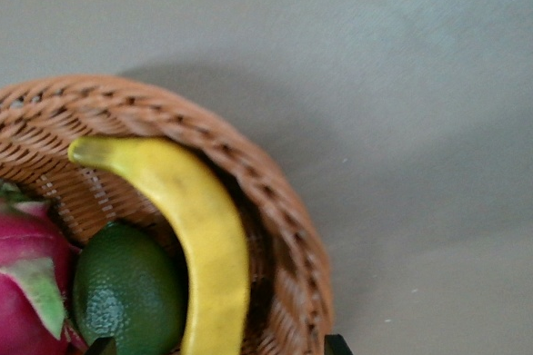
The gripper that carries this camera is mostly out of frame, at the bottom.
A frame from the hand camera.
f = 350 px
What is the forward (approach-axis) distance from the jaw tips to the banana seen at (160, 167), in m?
0.029
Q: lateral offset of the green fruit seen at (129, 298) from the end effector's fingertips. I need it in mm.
left by 50
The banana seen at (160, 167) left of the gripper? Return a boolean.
True
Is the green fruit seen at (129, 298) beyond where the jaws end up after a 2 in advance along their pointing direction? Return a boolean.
False
